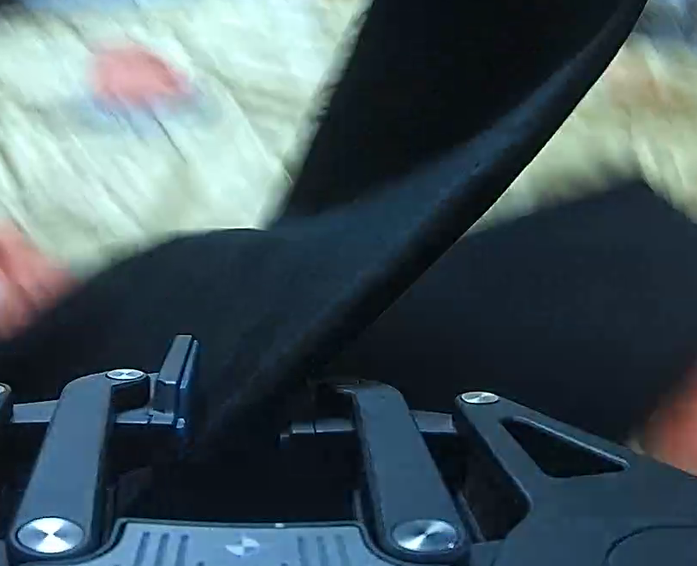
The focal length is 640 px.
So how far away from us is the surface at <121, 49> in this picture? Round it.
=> 23 in.
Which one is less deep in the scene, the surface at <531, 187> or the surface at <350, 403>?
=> The surface at <350, 403>.
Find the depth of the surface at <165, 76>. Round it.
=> 20 in.
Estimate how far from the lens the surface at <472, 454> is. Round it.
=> 4 in.
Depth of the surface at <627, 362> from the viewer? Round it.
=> 10 in.
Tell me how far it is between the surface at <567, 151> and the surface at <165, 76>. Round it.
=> 13 in.
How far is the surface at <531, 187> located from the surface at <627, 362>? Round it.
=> 6 in.
